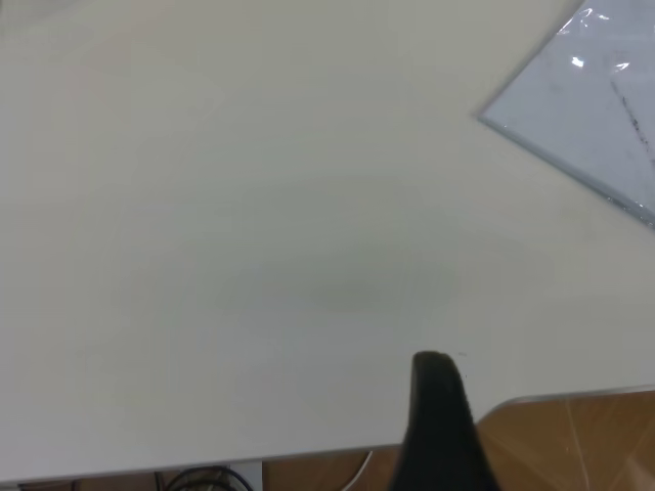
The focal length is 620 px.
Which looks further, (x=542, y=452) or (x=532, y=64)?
(x=542, y=452)

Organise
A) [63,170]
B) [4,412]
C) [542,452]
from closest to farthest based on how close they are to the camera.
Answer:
[4,412] → [63,170] → [542,452]

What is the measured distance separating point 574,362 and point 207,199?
0.325 metres

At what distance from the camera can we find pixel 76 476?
451 mm

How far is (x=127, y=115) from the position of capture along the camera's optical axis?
593 mm

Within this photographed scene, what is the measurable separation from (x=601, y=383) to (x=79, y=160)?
0.475 meters

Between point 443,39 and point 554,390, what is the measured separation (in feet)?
1.143

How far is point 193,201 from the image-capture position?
54.7 cm

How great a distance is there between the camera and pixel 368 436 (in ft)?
1.477

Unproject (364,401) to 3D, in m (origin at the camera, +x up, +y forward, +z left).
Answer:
(-0.110, 0.461, -0.022)

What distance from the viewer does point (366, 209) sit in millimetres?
535

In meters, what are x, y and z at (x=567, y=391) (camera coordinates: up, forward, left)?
(-0.100, 0.456, -0.168)

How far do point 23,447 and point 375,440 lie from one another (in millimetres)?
256

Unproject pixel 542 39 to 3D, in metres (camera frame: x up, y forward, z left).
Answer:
(0.199, 0.589, -0.194)

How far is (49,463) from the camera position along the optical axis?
45.4 centimetres

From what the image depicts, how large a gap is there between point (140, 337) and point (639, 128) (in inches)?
17.87

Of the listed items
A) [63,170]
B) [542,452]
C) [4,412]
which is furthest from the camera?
[542,452]

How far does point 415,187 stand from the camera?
0.541 metres

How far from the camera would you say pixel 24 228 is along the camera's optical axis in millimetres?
544

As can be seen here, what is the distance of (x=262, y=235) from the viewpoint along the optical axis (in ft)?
1.734

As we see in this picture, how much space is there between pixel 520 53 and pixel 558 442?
3.058ft

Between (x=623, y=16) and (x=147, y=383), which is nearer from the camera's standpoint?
(x=147, y=383)
